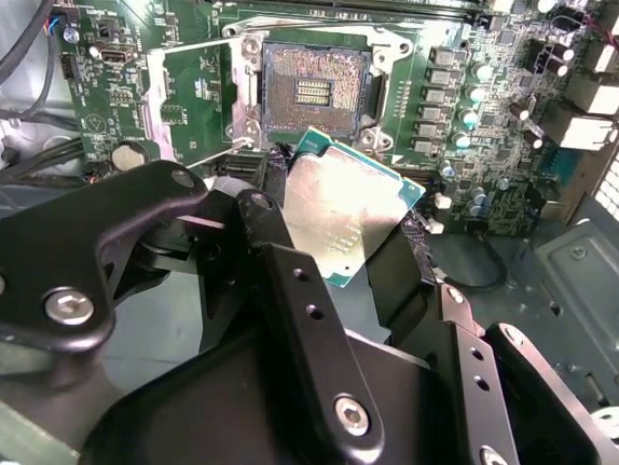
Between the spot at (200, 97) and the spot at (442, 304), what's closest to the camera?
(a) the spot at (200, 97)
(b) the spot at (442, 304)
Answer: (b) the spot at (442, 304)
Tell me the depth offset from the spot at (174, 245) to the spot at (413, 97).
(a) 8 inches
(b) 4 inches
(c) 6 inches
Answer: (c) 6 inches
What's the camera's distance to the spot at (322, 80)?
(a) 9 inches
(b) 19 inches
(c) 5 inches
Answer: (a) 9 inches
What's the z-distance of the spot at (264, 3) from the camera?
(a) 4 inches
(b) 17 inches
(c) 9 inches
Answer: (c) 9 inches
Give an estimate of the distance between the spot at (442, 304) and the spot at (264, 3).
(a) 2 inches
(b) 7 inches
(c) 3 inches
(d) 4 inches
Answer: (b) 7 inches
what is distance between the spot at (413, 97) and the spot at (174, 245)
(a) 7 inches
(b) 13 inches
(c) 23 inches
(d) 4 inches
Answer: (a) 7 inches
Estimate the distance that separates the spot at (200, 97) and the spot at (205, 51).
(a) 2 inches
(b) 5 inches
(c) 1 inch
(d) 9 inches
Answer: (c) 1 inch
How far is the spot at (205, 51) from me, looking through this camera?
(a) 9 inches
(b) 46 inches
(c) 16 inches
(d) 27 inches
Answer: (a) 9 inches
